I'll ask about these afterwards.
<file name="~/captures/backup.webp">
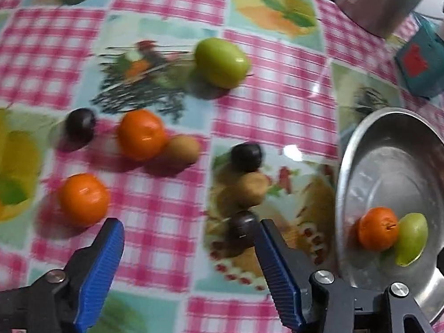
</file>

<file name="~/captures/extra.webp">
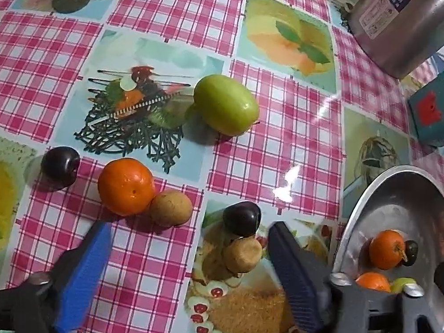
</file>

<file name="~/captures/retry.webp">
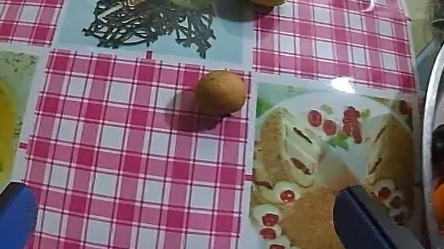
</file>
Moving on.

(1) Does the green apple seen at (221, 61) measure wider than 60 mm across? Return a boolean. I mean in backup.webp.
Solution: false
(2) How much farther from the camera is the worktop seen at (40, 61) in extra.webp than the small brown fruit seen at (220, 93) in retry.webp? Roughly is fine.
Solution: 27 mm
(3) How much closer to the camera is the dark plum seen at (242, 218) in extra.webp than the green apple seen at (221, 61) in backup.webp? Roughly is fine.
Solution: 35 mm
